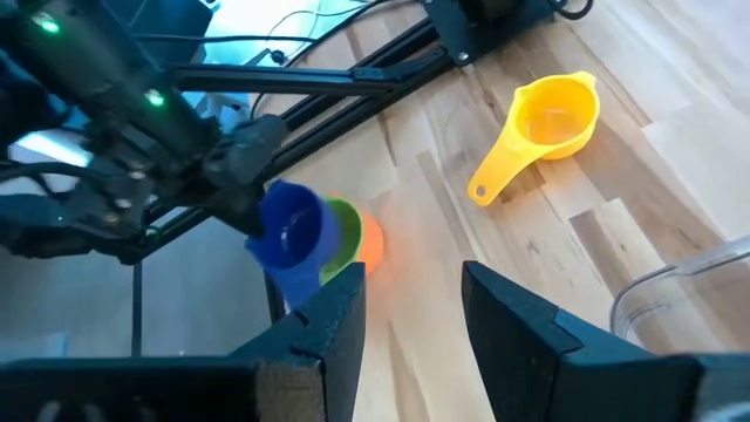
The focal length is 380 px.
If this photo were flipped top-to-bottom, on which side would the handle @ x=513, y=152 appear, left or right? right
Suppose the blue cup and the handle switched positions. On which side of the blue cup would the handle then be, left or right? left
